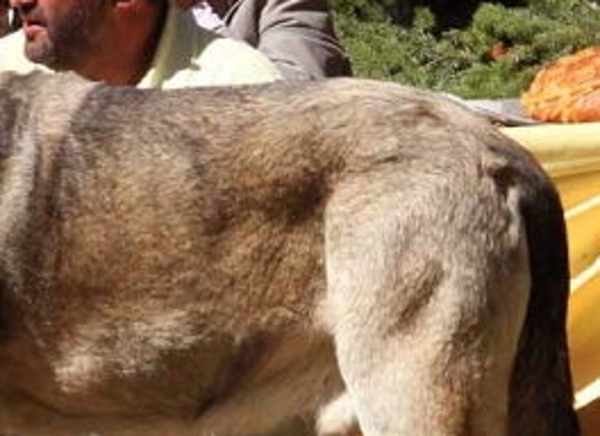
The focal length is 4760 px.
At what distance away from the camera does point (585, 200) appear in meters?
14.6

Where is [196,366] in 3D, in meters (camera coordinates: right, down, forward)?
(-0.24, 0.35, 11.16)

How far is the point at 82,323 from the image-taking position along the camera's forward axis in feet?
36.5

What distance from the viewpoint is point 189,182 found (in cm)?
1106

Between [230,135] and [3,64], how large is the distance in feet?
6.95

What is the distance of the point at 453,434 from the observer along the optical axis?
10789 mm

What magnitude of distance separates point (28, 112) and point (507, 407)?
1331 mm

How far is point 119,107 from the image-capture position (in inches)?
444

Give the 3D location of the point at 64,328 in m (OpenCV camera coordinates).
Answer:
(-0.55, 0.26, 11.10)

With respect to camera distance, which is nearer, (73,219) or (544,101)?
(73,219)

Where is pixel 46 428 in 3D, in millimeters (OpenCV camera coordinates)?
(-605, 502, 11356)

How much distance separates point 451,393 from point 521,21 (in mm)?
6503

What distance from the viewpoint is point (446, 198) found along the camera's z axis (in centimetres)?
1077

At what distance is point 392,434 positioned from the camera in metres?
10.8

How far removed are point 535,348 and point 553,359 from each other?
66 mm

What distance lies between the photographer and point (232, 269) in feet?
36.3

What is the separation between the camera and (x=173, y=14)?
1304cm

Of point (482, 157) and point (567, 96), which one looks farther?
point (567, 96)

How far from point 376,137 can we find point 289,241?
1.08ft

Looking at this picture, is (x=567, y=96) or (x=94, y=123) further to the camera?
(x=567, y=96)

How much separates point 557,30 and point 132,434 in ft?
18.9
